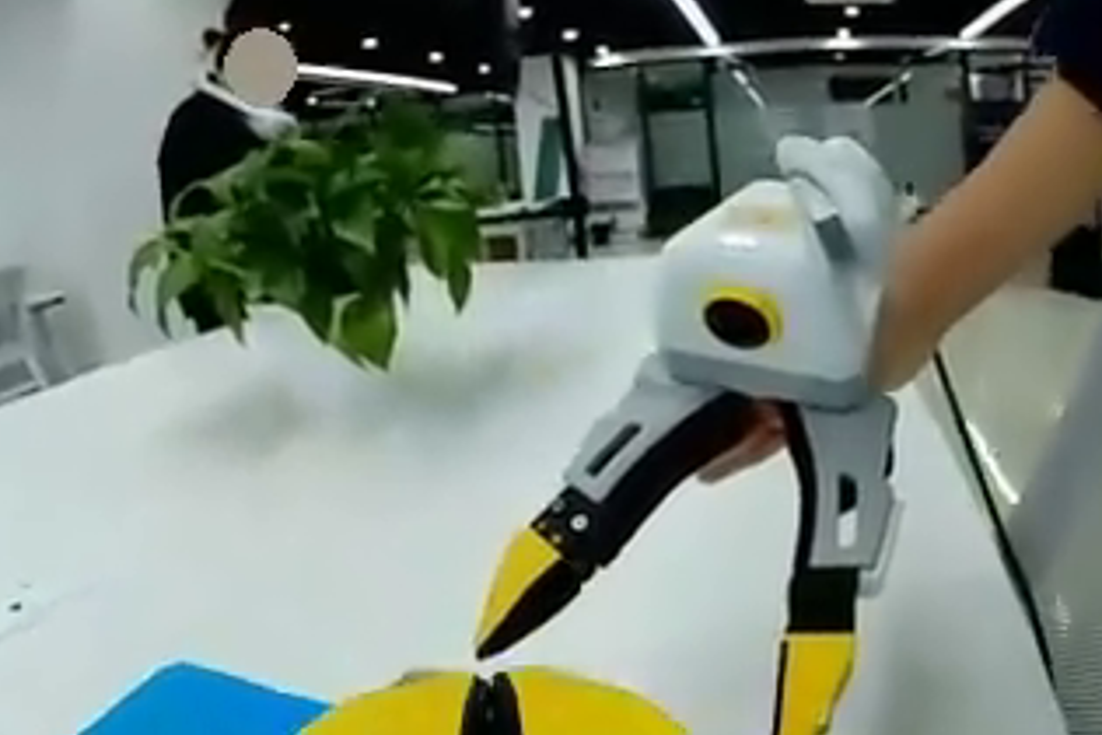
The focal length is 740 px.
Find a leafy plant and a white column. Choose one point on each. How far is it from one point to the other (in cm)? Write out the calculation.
Leafy plant: pixel (316, 229), depth: about 71.2 cm
White column: pixel (92, 12), depth: about 286.4 cm
Offset in the image plane: about 218.0 cm
Depth offset = 286.4 - 71.2 = 215.2 cm
Distance = sqrt(offset in the image plane^2 + depth offset^2) = sqrt(218.0^2 + 215.2^2) = 306.3 cm
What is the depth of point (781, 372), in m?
0.23
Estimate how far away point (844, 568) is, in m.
0.20
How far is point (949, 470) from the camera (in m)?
0.48
